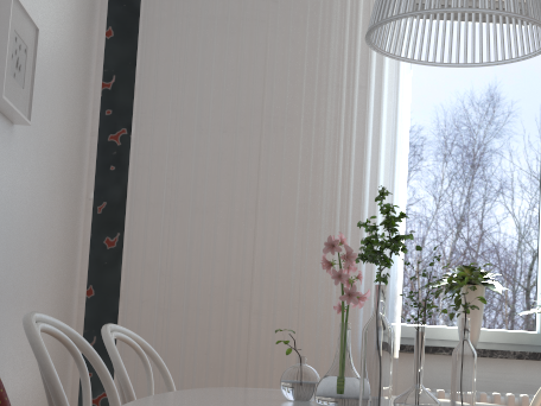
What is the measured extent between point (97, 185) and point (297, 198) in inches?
30.1

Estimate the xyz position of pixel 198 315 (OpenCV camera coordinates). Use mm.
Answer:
(-264, 413, 3856)

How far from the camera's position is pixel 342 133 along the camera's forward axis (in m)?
3.96

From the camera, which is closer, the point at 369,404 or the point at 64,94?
the point at 369,404

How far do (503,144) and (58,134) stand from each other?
6.07ft

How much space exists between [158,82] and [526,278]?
165 cm

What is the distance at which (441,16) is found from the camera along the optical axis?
14.3 ft

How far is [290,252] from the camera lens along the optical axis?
3907 mm

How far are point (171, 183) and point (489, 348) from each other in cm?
141

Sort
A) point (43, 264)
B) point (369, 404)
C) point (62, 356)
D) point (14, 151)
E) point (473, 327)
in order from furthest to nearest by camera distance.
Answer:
point (473, 327)
point (62, 356)
point (43, 264)
point (14, 151)
point (369, 404)

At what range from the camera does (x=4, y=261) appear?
280cm

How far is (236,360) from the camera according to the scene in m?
3.85

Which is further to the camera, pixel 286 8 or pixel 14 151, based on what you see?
pixel 286 8

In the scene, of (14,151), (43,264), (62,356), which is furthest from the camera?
(62,356)

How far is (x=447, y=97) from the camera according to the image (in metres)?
4.32

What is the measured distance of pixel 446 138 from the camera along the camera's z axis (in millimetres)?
4296

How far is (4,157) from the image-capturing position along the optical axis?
2.75 m

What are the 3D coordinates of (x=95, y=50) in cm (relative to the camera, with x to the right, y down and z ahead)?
(-67, -58, 404)

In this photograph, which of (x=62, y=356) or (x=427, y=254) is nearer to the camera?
(x=62, y=356)

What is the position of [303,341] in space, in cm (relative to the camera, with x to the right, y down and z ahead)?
(12, 51, 384)

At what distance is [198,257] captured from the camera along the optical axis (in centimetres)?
390

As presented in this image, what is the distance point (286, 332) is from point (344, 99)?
901 millimetres

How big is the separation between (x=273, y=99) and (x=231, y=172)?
12.5 inches
